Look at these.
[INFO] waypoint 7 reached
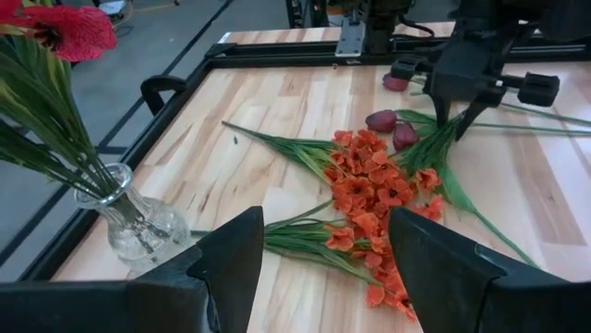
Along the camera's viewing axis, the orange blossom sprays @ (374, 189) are 33.5 cm out.
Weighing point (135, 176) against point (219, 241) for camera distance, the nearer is point (219, 241).
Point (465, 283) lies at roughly 6.4 cm from the camera.
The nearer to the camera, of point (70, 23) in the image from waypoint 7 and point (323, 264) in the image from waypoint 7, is point (70, 23) in the image from waypoint 7.
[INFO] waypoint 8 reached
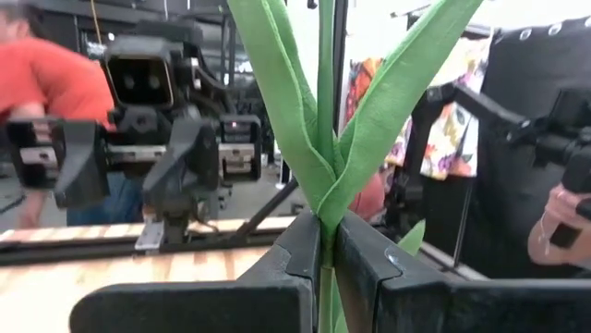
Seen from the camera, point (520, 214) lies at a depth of 202.5 cm.
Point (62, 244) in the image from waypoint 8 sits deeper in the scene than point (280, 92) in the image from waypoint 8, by 56.4 cm.
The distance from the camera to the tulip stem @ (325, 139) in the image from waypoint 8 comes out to 10.2 cm.
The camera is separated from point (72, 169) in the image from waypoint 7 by 22.9 cm.
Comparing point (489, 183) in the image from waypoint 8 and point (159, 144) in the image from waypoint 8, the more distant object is point (489, 183) in the image from waypoint 8.
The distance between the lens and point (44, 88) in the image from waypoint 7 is 15.7 cm.
